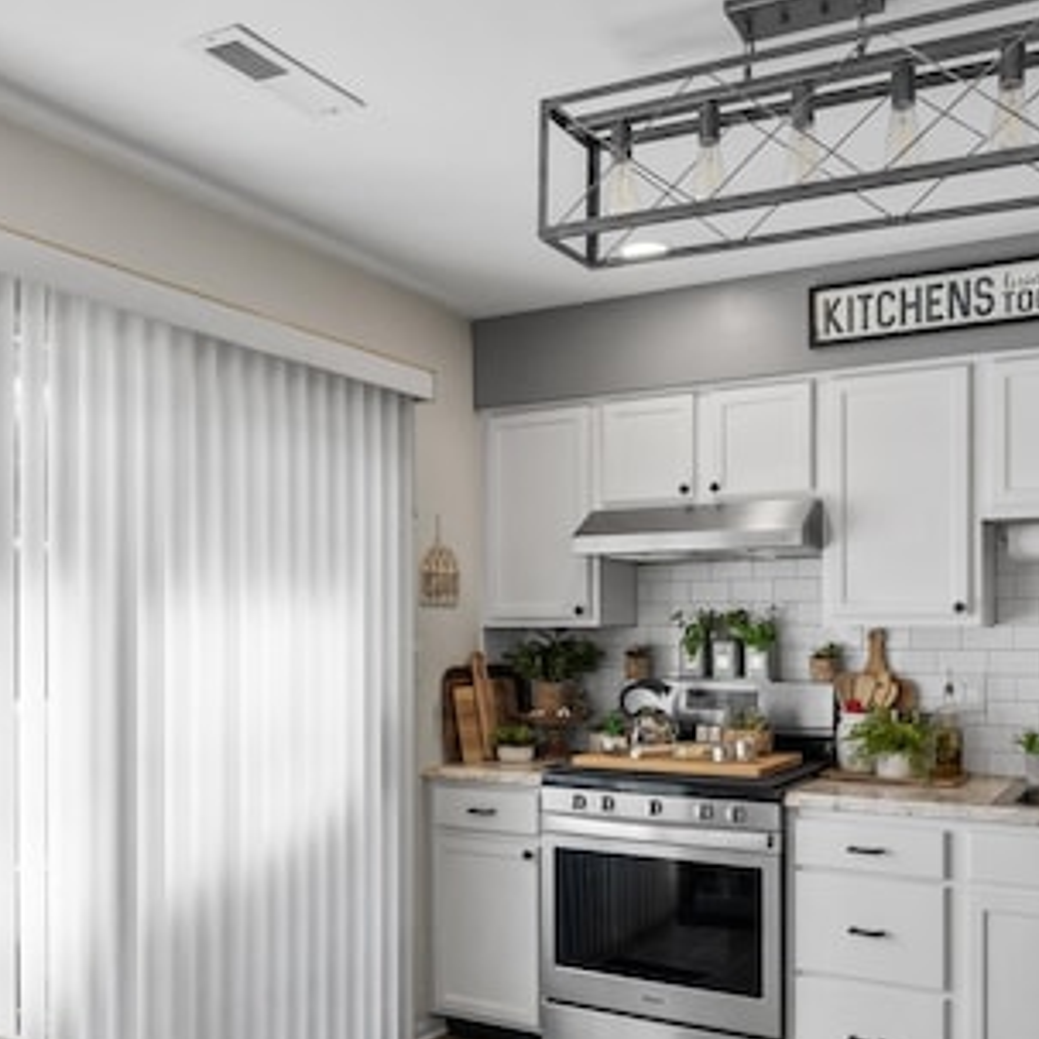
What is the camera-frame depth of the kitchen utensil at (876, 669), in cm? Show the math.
Opposite edges: (876, 626), (876, 710)
Real span across the view ≈ 28.3 cm
Apparent span = 710 − 626 = 84 px
Focal length ≈ 1150 px
Depth = focal length × real span ÷ apparent span = 1150 × 28.3 ÷ 84 = 387.4 cm
